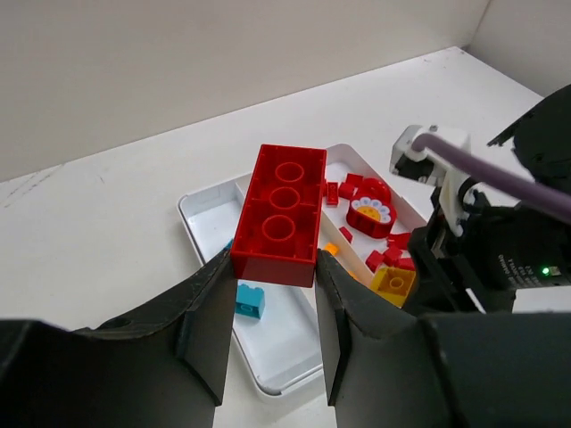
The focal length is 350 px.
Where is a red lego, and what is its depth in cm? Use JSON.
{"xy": [274, 247], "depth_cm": 13.0}
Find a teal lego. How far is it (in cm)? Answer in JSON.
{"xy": [251, 302], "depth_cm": 36.3}
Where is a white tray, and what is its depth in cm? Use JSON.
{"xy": [278, 345], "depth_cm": 36.7}
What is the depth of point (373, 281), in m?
0.361
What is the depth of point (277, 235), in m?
0.137
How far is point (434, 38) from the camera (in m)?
0.745
